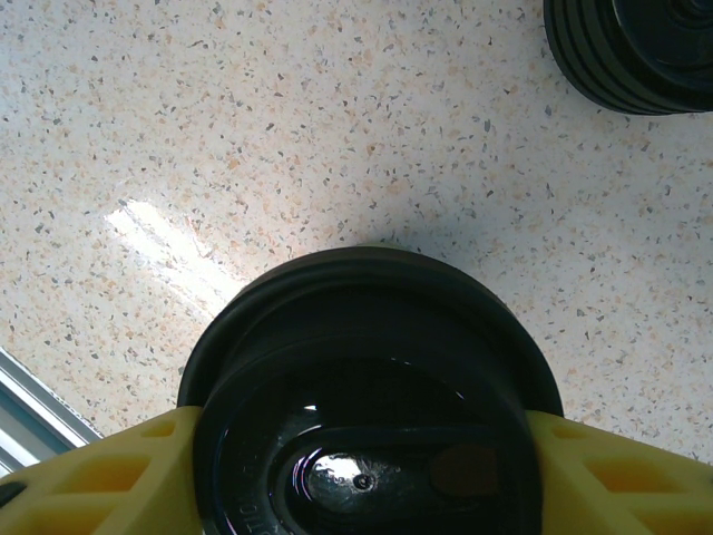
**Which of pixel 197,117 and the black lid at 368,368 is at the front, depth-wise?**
the black lid at 368,368

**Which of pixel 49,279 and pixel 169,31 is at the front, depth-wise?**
pixel 169,31

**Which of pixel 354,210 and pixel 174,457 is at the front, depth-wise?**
pixel 174,457

